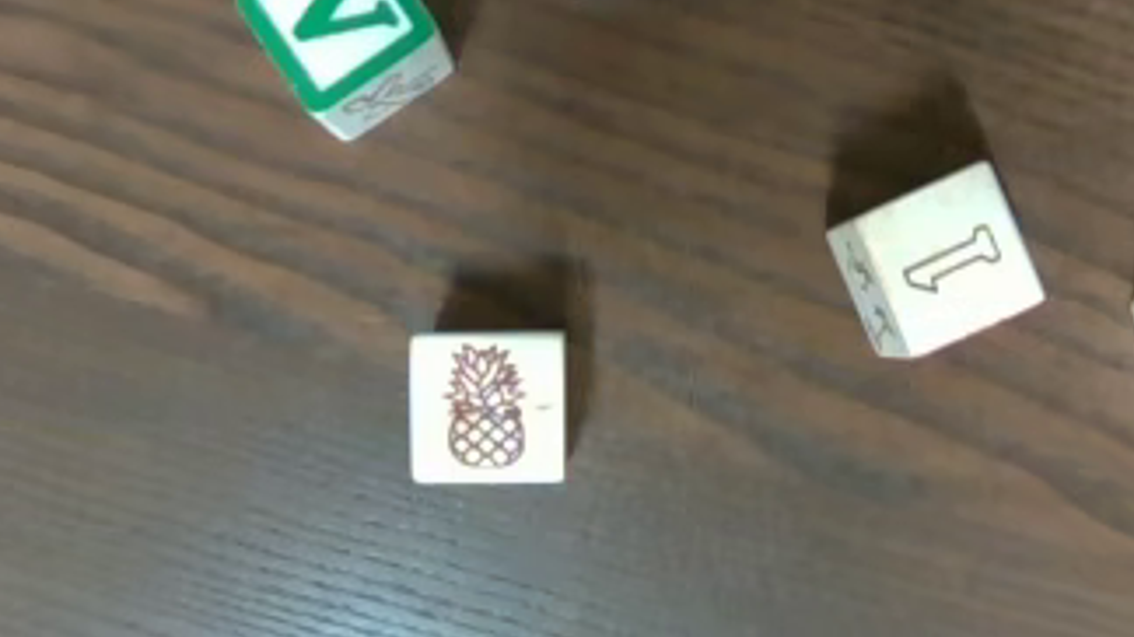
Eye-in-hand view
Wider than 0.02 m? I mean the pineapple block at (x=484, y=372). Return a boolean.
true
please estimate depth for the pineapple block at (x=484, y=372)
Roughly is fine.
The scene depth at the pineapple block at (x=484, y=372) is 0.22 m.
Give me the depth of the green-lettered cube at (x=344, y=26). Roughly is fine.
Relative to the camera, the green-lettered cube at (x=344, y=26) sits at a depth of 0.22 m.
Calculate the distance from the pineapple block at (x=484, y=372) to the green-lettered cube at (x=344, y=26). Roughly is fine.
The green-lettered cube at (x=344, y=26) lies at a distance from the pineapple block at (x=484, y=372) of about 0.07 m.
